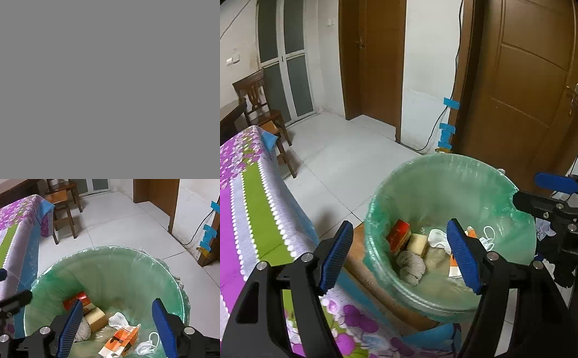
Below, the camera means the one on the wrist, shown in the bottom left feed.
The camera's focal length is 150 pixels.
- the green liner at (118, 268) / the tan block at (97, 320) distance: 5.0 inches
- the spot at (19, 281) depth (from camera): 11.0 inches
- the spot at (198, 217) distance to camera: 38.4 inches
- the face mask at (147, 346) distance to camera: 9.8 inches
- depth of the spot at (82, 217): 71.8 inches
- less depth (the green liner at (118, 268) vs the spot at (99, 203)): The green liner at (118, 268)
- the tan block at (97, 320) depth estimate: 12.4 inches
